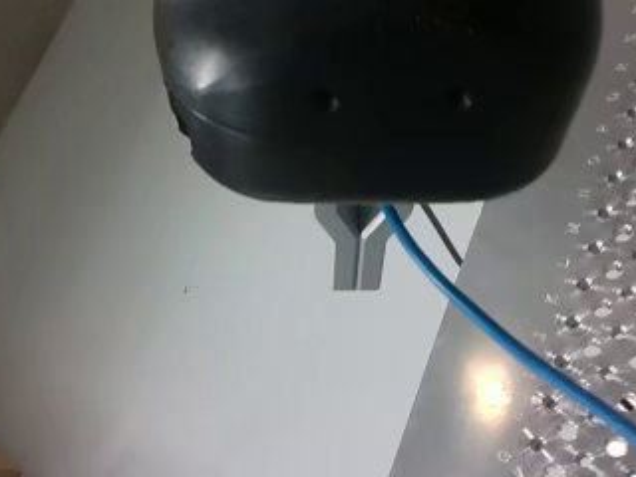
Q1. Camera distance of pixel (287,231)?
A1. ~1.29 m

Q2. How far does the camera sit from pixel (98,269)?
A2. ~1.55 m

Q3. Pixel (20,289) or pixel (239,338), farther from camera?
A3. pixel (20,289)

Q4. How do pixel (362,332) and pixel (110,120) compare, which is closer to the camera?
A4. pixel (362,332)

Q5. Give me the depth of pixel (287,446).
A5. ~1.08 m

Q6. What's the spatial distance between pixel (110,120) and pixel (362,332)?
A6. ~1.16 m

